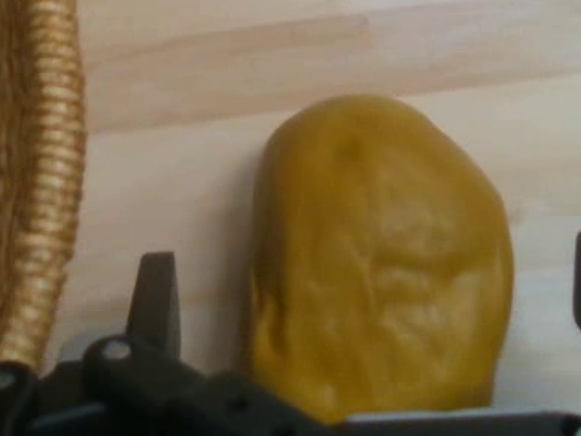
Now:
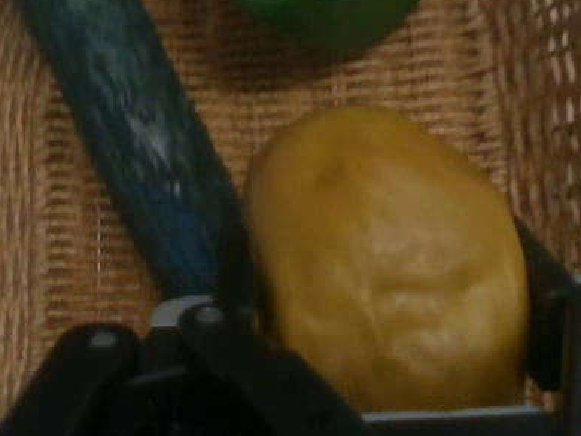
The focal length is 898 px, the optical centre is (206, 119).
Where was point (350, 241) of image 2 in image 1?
moved
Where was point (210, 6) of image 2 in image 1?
out of view
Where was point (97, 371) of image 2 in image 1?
on the gripper
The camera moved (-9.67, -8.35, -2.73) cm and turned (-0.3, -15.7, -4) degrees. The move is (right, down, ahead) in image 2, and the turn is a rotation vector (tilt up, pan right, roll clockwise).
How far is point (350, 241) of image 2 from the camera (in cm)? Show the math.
Same point in image 1: it moved, so can't triangulate
Estimated depth ≈ 15.4 cm
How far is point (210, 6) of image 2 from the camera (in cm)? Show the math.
Same point in image 1: out of view, so can't triangulate
Estimated depth ≈ 33.4 cm
